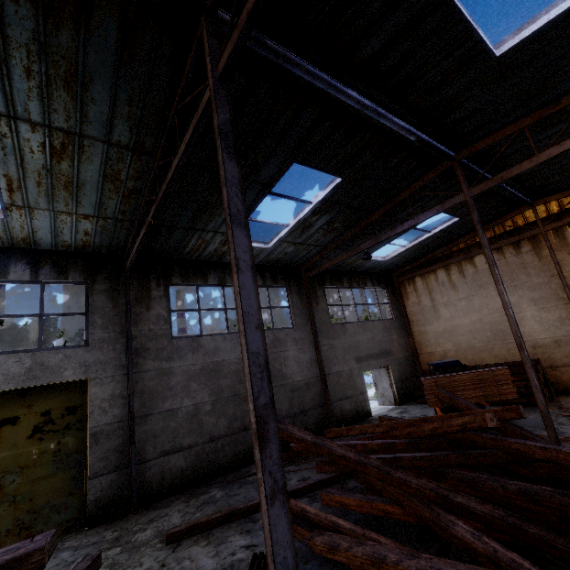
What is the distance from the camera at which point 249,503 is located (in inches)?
284

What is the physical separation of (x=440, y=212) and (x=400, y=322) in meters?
10.7

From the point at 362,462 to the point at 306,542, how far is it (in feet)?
6.74

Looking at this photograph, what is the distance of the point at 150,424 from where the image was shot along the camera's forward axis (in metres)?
9.28

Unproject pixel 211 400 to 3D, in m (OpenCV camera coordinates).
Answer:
(-2.65, 4.18, 10.55)

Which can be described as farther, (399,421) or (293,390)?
(293,390)

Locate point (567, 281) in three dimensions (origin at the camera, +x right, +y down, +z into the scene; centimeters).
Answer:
(1253, -13, 1295)

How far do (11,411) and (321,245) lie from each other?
11562mm

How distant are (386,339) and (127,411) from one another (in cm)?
1369

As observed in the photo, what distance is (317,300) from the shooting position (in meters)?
15.1

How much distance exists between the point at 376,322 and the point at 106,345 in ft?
44.7

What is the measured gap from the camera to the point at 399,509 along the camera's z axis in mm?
5315

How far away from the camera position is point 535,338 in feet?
45.3

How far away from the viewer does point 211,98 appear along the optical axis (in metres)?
3.94

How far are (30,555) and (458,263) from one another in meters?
18.9

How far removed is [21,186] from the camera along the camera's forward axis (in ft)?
22.0

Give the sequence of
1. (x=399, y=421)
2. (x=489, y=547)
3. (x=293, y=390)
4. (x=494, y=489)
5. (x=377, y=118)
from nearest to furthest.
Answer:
(x=489, y=547) → (x=494, y=489) → (x=377, y=118) → (x=399, y=421) → (x=293, y=390)

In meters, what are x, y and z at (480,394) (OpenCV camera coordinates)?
(6.47, 3.63, 9.67)

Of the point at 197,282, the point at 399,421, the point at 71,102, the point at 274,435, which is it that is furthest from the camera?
the point at 197,282

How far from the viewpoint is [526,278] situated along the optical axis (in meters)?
14.1

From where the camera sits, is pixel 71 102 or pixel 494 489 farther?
pixel 71 102

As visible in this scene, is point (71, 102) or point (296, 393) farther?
point (296, 393)

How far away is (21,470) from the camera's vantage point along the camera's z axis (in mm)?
7547
